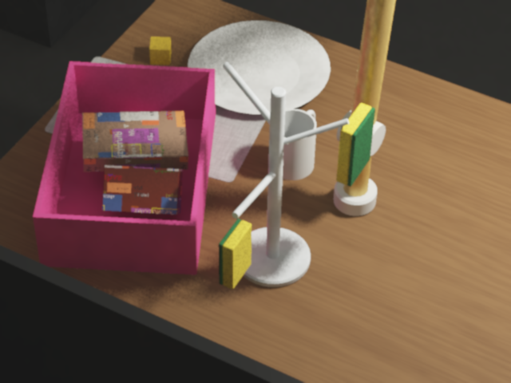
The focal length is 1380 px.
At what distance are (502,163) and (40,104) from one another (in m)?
1.458

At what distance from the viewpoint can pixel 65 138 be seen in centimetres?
240.9

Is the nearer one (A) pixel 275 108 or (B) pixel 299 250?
(A) pixel 275 108

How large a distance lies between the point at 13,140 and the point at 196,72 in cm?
110.2

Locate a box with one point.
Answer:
[142, 189]

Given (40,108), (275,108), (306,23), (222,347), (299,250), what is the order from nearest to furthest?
(222,347) < (275,108) < (299,250) < (40,108) < (306,23)

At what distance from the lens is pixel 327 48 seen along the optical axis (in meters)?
2.679

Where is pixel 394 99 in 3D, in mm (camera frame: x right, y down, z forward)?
(261, -173, 2579)

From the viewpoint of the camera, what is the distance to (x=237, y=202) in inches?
94.07

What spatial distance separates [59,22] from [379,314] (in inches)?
68.32

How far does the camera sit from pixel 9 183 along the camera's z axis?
241.3 cm

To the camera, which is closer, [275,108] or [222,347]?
[222,347]

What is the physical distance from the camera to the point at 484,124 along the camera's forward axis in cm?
253.5

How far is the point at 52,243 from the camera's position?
2238mm

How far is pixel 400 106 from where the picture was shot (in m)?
2.566

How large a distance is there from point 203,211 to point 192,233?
149 millimetres

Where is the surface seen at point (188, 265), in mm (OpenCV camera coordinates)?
(-111, 121, 2256)

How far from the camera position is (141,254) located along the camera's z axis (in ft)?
7.359
